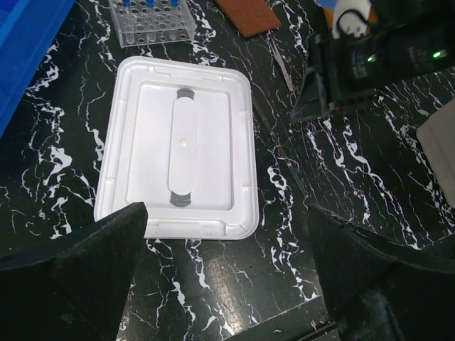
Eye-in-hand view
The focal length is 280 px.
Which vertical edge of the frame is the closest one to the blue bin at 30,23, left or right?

Left.

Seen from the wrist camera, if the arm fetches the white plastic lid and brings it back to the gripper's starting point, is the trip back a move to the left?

No.

